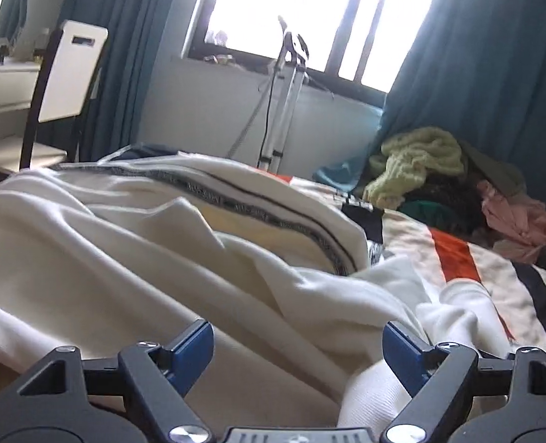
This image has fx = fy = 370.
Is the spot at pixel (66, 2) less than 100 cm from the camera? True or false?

False

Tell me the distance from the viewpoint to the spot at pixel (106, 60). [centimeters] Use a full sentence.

The camera is separated from the spot at pixel (106, 60) by 165.0 cm.

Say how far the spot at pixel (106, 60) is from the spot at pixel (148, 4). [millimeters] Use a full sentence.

The segment joining the spot at pixel (106, 60) and the spot at pixel (148, 4) has a length of 355 mm.

